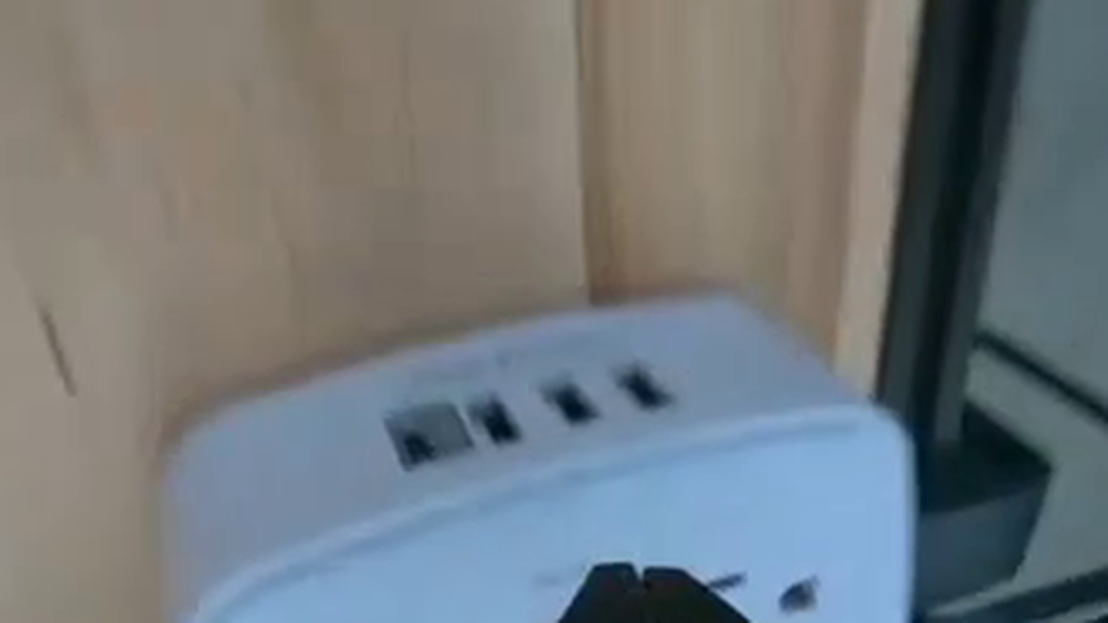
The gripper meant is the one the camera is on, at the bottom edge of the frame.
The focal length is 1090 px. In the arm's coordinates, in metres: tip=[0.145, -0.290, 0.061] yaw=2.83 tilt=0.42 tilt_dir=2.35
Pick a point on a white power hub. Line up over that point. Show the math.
White power hub: at (533, 570)
Going straight down, the gripper lands at: (408, 289)
Error right in the picture ~ 0.005 m
Error up in the picture ~ -0.029 m
Picture right, in the arm's axes = (cos(yaw), sin(yaw)) = (cos(2.83), sin(2.83)) = (-0.952, 0.307)
Picture up, in the arm's axes = (-sin(yaw), cos(yaw)) = (-0.307, -0.952)
Move = error right * picture right + error up * picture up = 0.005 * (-0.952, 0.307) + (-0.029) * (-0.307, -0.952) = (0.004, 0.029) m
New position = tip + move = (0.145, -0.290) + (0.004, 0.029) = (0.149, -0.261) m
Length of the move = sqrt(0.004**2 + 0.029**2) = 0.029 m
Already lined up (within 0.02 m)? 0.029 >= 0.02, so no
